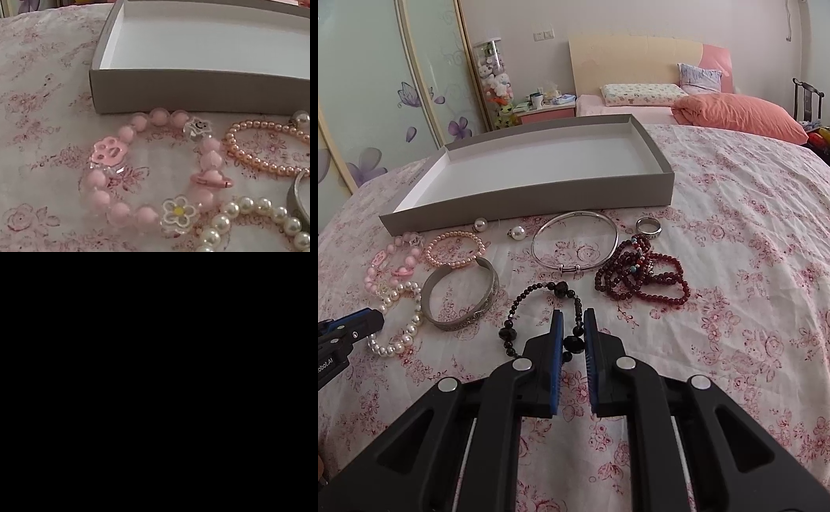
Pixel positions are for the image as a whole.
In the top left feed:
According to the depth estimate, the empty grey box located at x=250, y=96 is 19.0 centimetres from the camera.
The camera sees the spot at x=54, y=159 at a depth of 17.1 centimetres.
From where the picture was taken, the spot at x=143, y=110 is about 19.9 centimetres away.
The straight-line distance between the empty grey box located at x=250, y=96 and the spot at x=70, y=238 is 14.1 centimetres.
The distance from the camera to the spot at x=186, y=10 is 34.4 centimetres.
